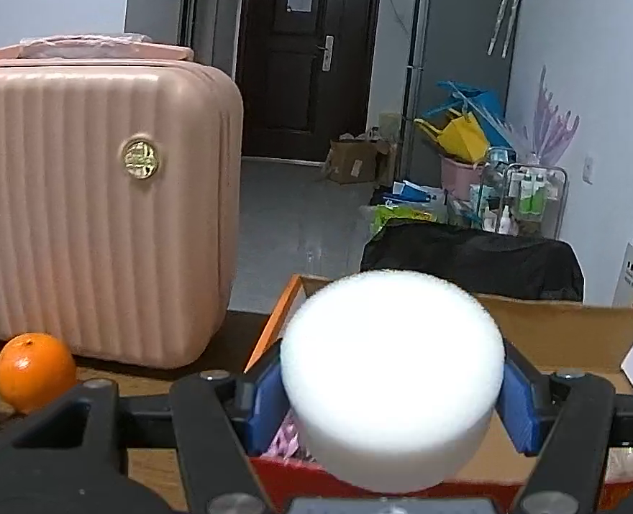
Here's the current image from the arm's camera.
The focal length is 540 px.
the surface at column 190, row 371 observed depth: 0.43 m
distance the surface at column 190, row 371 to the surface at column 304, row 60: 4.38 m
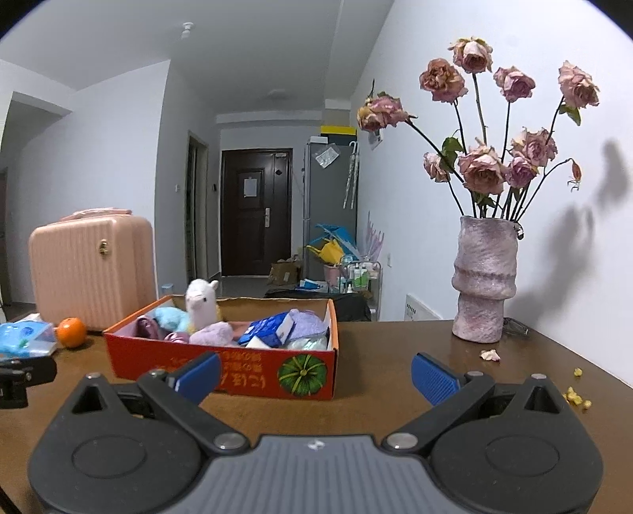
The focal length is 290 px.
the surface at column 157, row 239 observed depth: 2.57 m
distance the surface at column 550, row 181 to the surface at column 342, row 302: 0.93 m
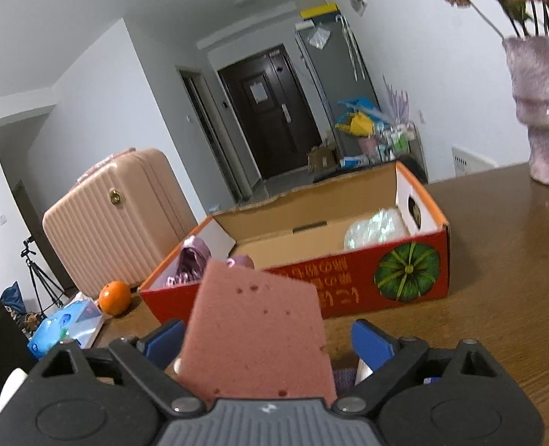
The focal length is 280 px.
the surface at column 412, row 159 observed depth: 0.98 m
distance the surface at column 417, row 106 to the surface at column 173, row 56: 2.95 m
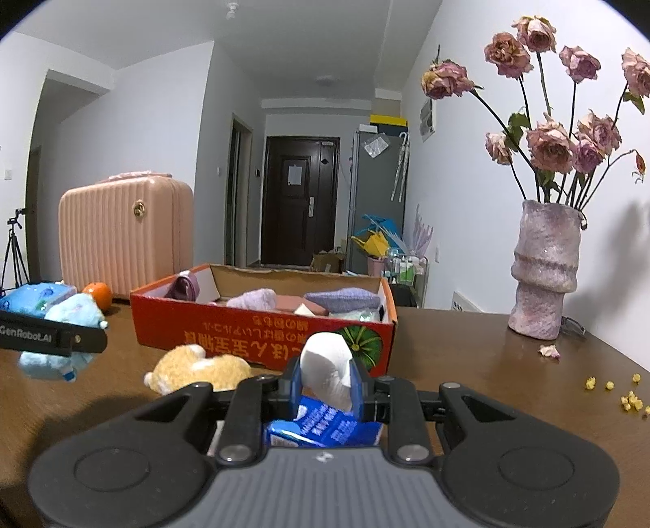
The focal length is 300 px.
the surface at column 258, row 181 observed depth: 4.38 m
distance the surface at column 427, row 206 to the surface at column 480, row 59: 1.19 m
